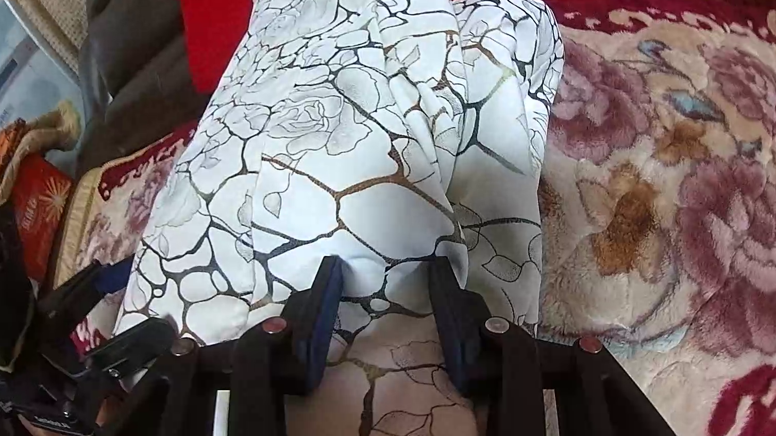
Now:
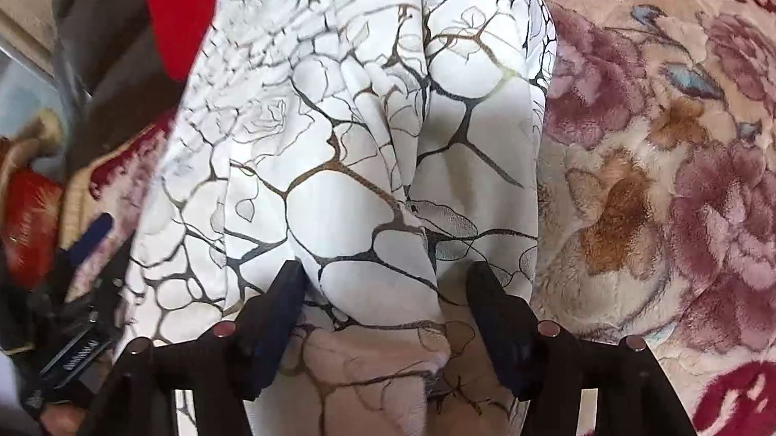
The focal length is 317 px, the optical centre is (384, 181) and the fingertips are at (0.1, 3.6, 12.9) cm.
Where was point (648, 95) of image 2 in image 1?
[652, 117]
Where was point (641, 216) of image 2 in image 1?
[648, 223]
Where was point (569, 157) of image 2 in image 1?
[580, 169]
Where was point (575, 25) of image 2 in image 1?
[586, 58]
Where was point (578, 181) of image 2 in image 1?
[588, 190]
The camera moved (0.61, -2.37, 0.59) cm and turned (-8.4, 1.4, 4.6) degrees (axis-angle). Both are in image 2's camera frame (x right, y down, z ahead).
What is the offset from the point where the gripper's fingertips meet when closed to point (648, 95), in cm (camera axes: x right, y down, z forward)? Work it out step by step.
Same point in image 1: (652, 117)
Lens distortion: large, but it mostly cancels out here
Without the rotation = (652, 117) rotated by (8.4, -1.4, -4.6) degrees = (643, 47)
Parallax in y = 47 − 95 = -48 px
Pixels from centre = 47 − 181 = -134 px
Depth = (focal length × move down − pixels from centre × move ahead) ÷ parallax = (317 × (-2.37) − (-134) × 0.59) ÷ (-48) = (-751.29 − (-79.06)) ÷ (-48) = -672.23 ÷ (-48) = 14.0 cm
Right of the camera ≈ 16.5 cm
Down from the camera ≈ -5.3 cm
From the fingertips = (right, down, depth) − fingertips = (16.5, -5.3, 14.0) − (0.1, 3.6, 12.9) = (16.4, -8.9, 1.1) cm
Between the fingers? no
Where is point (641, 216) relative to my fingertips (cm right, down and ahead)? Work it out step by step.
Same point in image 1: (648, 223)
Lens distortion: too large to triangulate
Depth by eye ≈ 11.3 cm
Right of the camera ≈ 12.2 cm
Down from the camera ≈ 1.7 cm
From the fingertips = (right, down, depth) − fingertips = (12.2, 1.7, 11.3) − (0.1, 3.6, 12.9) = (12.1, -1.9, -1.6) cm
Between the fingers? no
